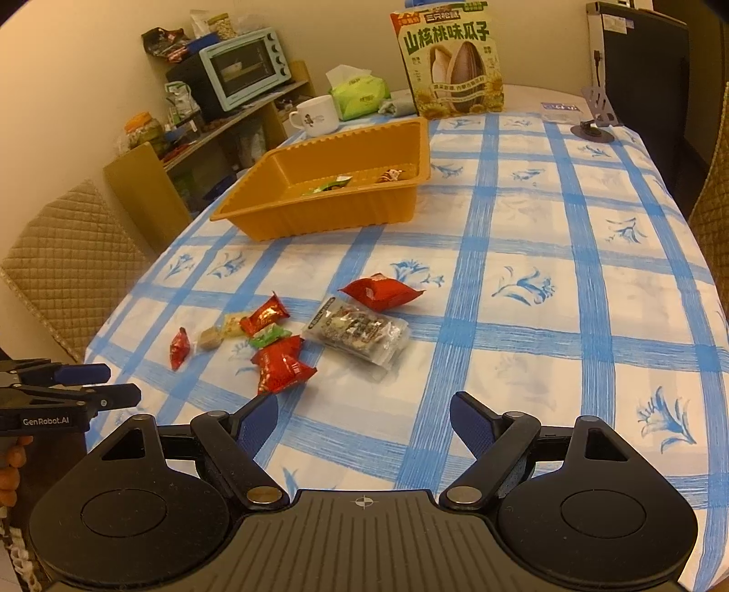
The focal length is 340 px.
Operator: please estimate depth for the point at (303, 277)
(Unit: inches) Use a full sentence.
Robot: Along the camera's viewing axis, the point at (303, 277) is 14 inches out.
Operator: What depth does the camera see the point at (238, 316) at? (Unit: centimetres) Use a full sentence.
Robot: The depth of the point at (238, 316) is 34 centimetres.
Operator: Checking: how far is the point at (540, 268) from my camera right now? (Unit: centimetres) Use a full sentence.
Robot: The estimated depth of the point at (540, 268) from the camera is 29 centimetres.
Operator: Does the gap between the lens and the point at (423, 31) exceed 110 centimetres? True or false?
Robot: false
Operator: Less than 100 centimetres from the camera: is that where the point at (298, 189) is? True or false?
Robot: true
